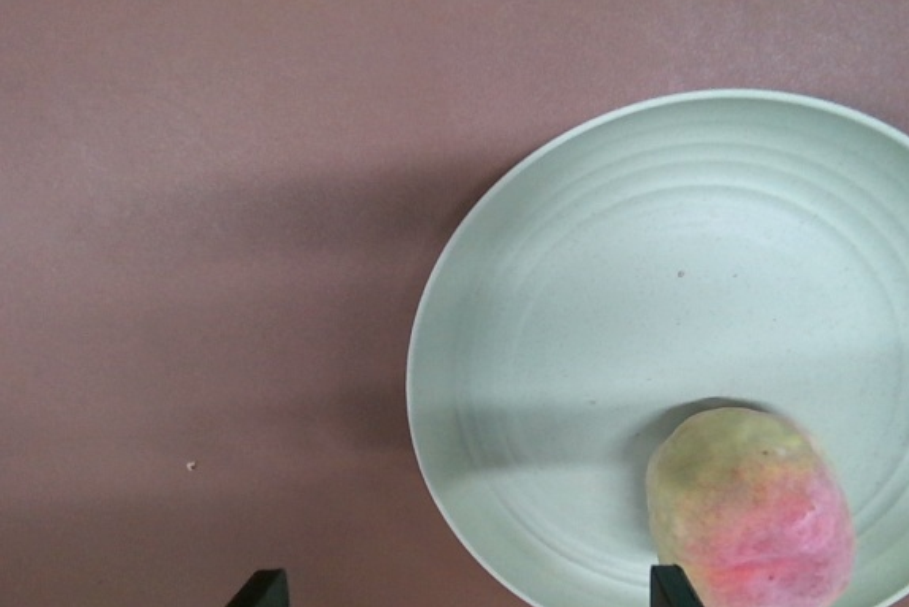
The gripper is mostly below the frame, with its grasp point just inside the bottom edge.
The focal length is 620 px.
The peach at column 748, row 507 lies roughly 97 millimetres from the fingertips.
